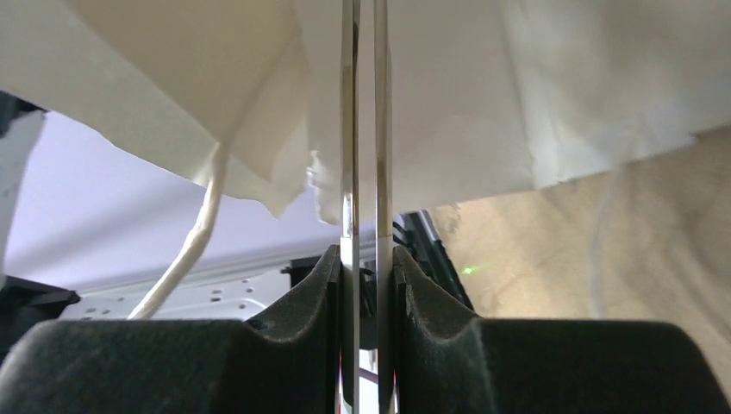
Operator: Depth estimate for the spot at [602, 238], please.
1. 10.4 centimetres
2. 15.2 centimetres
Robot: 2
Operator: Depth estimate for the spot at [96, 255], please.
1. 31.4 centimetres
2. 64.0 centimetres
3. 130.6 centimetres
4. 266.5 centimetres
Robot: 2
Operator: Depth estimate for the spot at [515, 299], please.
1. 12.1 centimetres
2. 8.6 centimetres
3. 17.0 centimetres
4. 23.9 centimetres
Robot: 4
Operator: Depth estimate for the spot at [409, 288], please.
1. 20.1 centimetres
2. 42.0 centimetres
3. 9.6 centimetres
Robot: 3
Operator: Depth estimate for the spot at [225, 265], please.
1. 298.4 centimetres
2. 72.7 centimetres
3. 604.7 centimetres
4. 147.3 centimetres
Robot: 2
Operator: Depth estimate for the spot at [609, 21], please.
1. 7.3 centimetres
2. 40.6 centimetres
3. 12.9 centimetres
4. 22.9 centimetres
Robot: 3
